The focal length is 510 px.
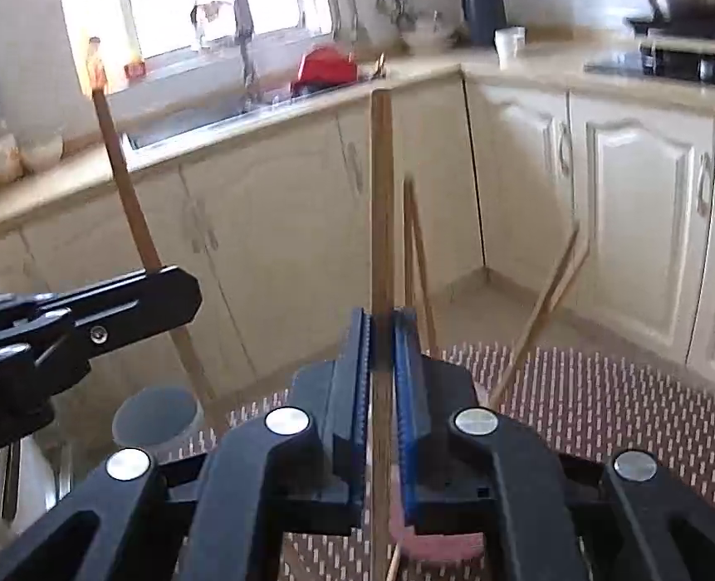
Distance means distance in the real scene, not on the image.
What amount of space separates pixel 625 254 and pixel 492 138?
1.731 feet

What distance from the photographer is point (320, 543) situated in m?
0.347

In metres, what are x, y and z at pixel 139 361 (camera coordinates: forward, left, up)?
(1.279, 0.577, -0.208)

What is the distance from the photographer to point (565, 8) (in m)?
1.546

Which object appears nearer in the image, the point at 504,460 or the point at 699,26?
the point at 504,460

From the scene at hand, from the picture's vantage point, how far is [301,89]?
144.7 centimetres

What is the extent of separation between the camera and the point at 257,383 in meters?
1.487

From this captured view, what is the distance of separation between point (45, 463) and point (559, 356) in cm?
96.0

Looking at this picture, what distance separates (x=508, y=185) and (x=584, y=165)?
1.058 ft

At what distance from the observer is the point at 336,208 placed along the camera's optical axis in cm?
138.0

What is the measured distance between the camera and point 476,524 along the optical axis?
2.83 inches

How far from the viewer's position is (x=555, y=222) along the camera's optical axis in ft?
4.454

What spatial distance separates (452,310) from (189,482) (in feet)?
5.366

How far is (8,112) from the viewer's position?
4.180 feet

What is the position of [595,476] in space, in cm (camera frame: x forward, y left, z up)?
(7.2, -3.7, -3.1)

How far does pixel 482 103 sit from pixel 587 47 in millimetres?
398

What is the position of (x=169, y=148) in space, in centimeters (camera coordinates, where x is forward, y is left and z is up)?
(115.5, 46.2, 32.9)

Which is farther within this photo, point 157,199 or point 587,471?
point 157,199

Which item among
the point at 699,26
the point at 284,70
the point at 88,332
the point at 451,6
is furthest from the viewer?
the point at 451,6

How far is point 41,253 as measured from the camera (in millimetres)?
1043

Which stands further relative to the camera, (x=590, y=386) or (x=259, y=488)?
(x=590, y=386)

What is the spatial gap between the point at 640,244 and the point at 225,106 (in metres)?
1.282

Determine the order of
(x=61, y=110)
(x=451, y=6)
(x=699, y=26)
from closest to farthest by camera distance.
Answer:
(x=699, y=26) < (x=61, y=110) < (x=451, y=6)
